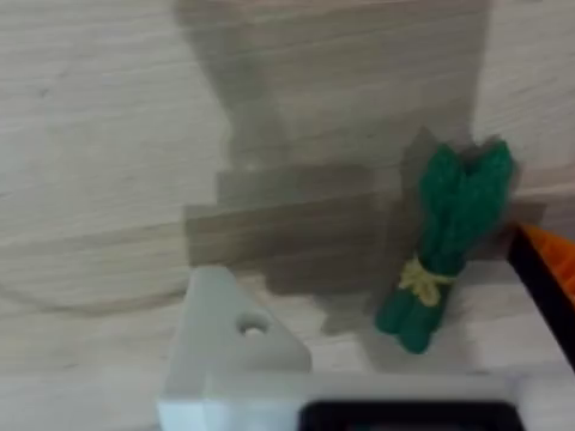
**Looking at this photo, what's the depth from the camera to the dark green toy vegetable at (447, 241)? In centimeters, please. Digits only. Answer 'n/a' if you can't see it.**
16.7

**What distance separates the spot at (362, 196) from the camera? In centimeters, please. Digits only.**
17.8

